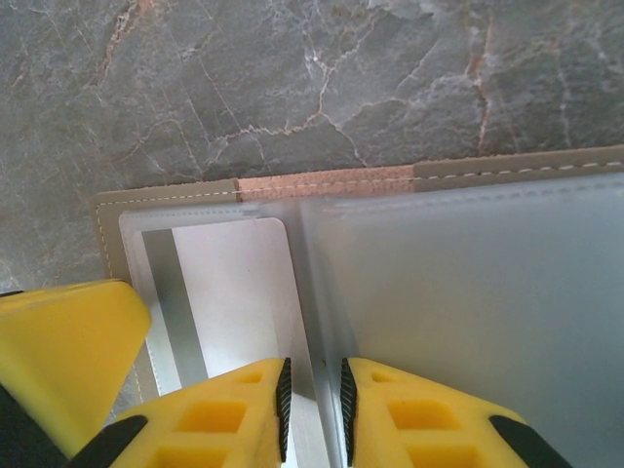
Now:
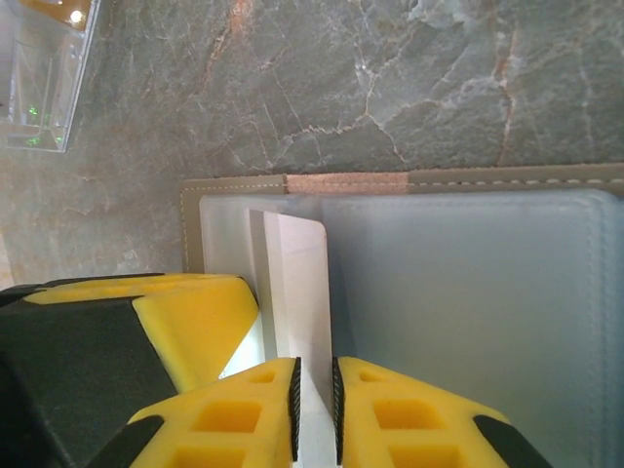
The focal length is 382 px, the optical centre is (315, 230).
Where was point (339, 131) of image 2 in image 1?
[287, 131]
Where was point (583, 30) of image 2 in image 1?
[561, 30]
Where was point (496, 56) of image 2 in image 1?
[470, 52]
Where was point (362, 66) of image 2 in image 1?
[313, 58]
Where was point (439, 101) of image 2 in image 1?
[406, 100]
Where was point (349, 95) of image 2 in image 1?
[298, 90]
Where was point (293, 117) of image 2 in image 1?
[228, 115]
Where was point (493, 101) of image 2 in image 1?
[467, 102]
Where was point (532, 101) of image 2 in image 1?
[509, 103]
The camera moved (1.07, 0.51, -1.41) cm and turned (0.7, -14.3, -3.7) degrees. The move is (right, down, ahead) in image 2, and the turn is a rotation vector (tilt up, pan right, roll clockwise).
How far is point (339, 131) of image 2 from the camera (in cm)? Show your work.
Match in image 1: (287, 131)
Lens distortion: small
Corrected for the turn = (287, 131) rotated by (-0.7, 14.3, 3.7) degrees = (389, 136)
Parallax in x = 389 - 339 = 50 px
Pixels from centre = 389 - 315 = 74 px
Depth = (focal length * move right - pixels from centre * move ahead) / parallax = (382 * 1.07 - 74 * (-1.41)) / 50 = (408.74 - (-104.34)) / 50 = 513.08 / 50 = 10.3 cm
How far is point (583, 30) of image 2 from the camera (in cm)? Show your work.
Match in image 1: (561, 30)
Lens distortion: small
Corrected for the turn = (561, 30) rotated by (-0.7, 14.3, 3.7) degrees = (740, 13)
Parallax in x = 740 - 583 = 157 px
Pixels from centre = 740 - 315 = 425 px
Depth = (focal length * move right - pixels from centre * move ahead) / parallax = (382 * 1.07 - 425 * (-1.41)) / 157 = (408.74 - (-599.25)) / 157 = 1007.99 / 157 = 6.4 cm
